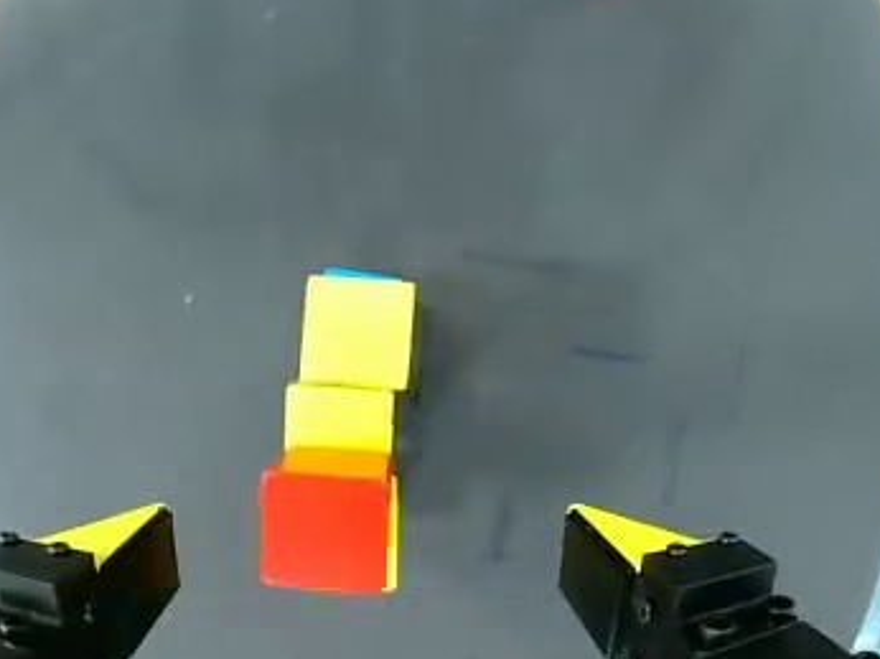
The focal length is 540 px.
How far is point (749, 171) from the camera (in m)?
0.233
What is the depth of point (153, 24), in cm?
24.9
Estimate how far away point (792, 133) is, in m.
0.232
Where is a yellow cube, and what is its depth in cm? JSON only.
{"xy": [357, 319], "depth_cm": 15.0}
